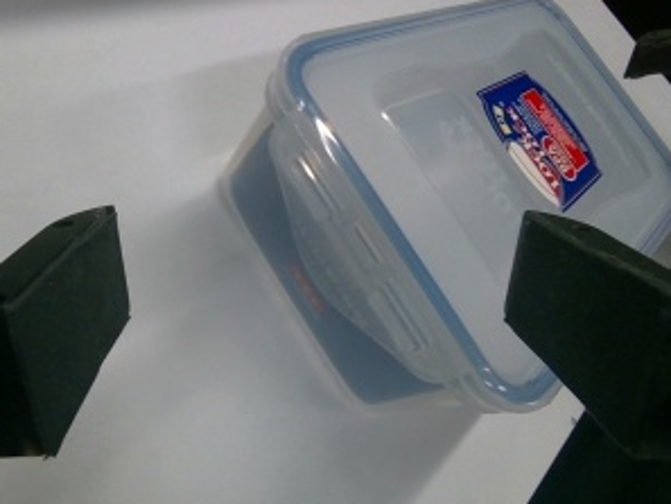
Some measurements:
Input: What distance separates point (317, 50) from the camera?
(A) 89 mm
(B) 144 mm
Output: B
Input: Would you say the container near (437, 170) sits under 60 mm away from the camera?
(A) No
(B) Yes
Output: A
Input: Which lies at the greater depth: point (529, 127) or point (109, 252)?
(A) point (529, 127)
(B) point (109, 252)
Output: A
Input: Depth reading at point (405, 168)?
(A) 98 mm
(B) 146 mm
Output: B
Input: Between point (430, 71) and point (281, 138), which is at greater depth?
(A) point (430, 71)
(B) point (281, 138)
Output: A
